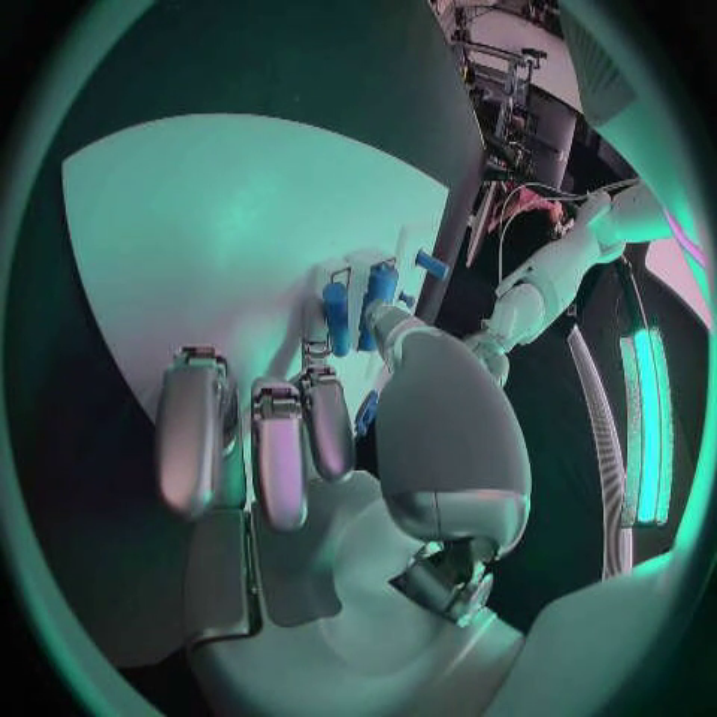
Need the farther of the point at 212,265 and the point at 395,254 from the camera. The point at 395,254.
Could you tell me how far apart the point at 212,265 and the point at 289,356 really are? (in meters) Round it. Approx. 0.07 metres.
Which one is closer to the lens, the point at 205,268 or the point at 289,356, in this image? The point at 205,268.
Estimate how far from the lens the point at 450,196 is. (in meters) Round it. Approx. 0.29 metres.
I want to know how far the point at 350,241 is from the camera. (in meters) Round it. Approx. 0.13 metres.
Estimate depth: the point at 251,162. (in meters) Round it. Approx. 0.06 metres.
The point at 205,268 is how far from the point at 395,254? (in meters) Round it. Approx. 0.18 metres.
